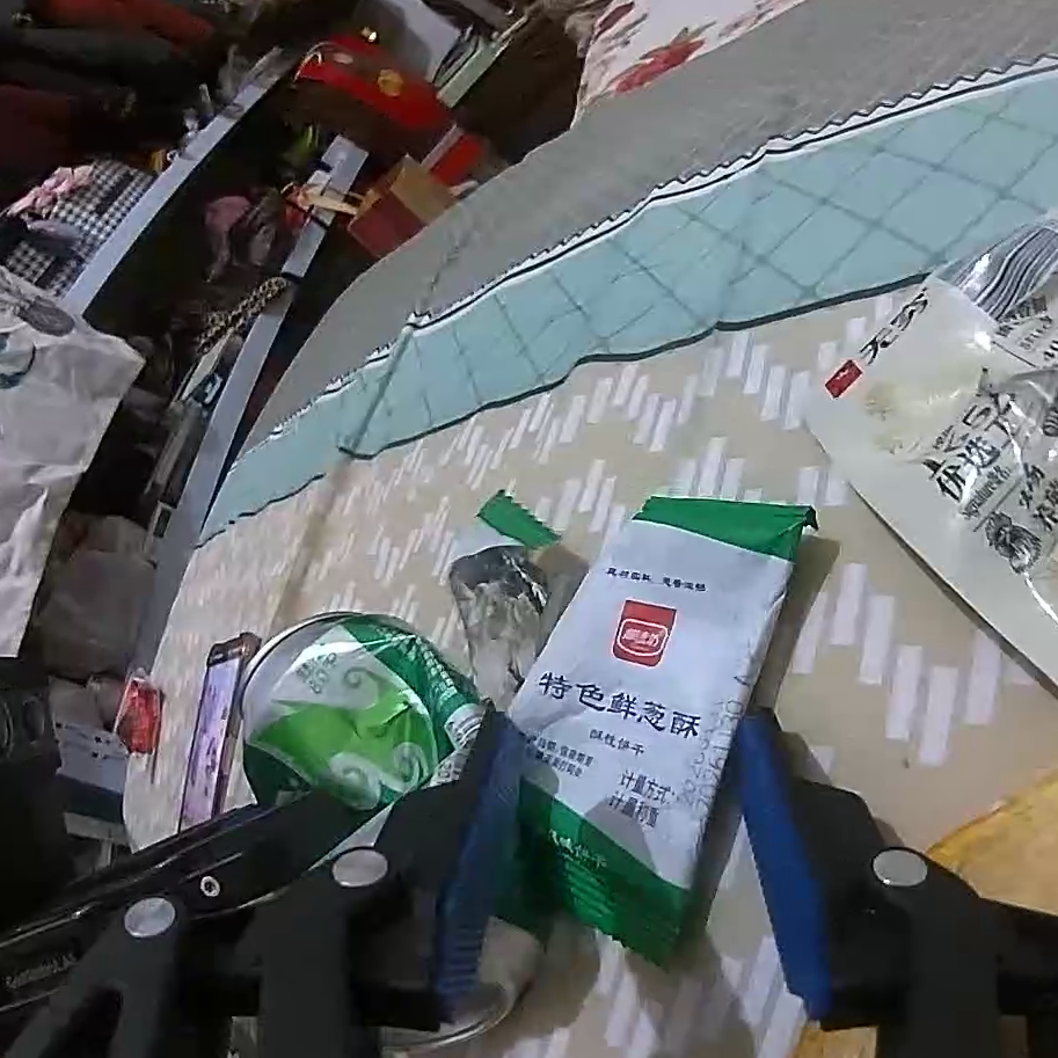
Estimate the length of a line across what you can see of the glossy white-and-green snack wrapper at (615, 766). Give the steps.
Actual size ~ 8.6 cm
Edges: (569, 915), (698, 498)
Apparent size = sqrt((698 - 569)**2 + (915 - 498)**2) = 436 px
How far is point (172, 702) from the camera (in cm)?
47.8
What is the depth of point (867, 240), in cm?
16.6
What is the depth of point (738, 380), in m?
0.18
